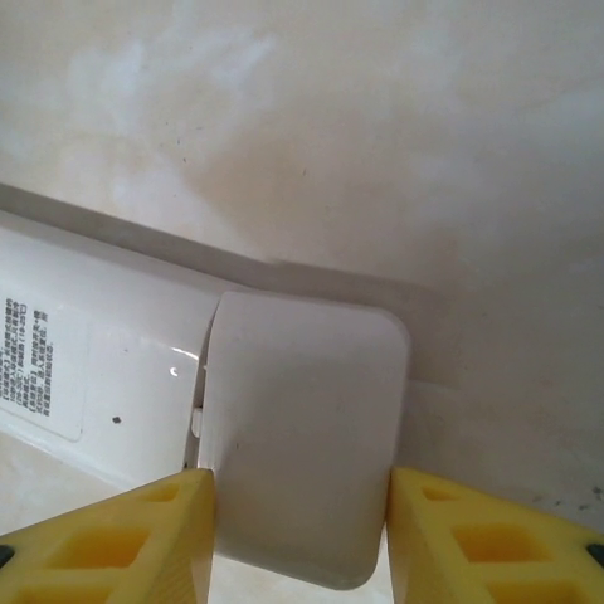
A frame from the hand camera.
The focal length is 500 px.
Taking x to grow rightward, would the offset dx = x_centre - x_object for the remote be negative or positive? positive
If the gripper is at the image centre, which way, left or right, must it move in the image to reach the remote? left
